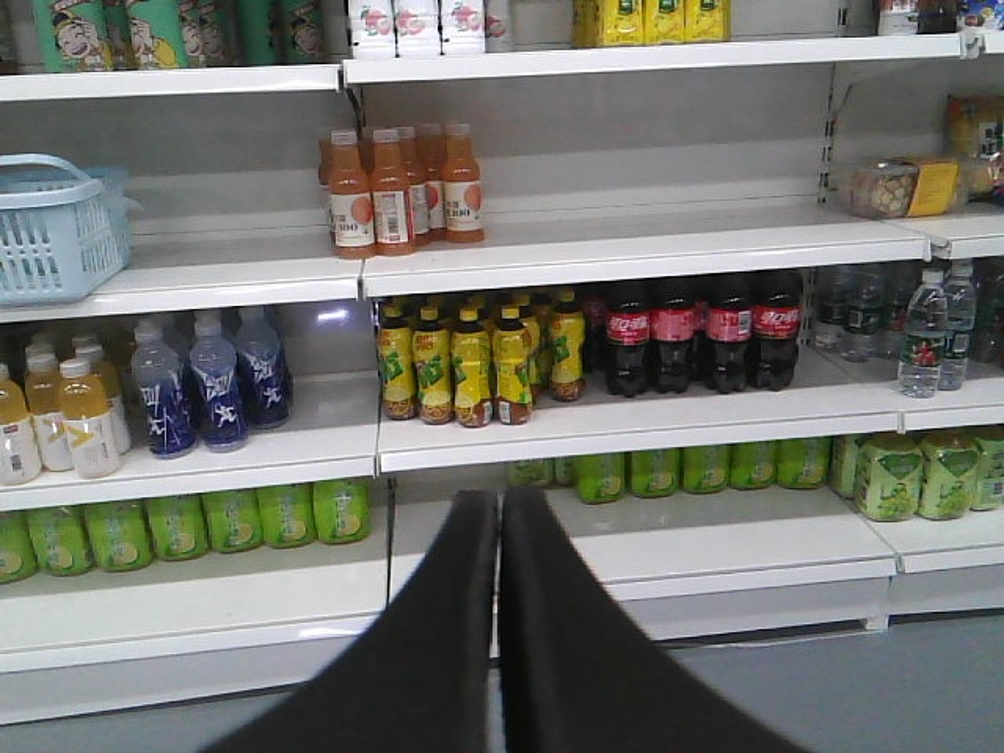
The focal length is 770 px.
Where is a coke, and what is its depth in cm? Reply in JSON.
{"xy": [625, 301], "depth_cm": 137.1}
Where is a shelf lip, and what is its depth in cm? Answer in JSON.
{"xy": [938, 46], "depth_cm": 111.8}
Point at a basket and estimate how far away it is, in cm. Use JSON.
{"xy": [65, 223], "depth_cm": 104.1}
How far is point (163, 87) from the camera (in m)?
1.013
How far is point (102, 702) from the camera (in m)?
1.308
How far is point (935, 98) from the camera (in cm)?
149.2
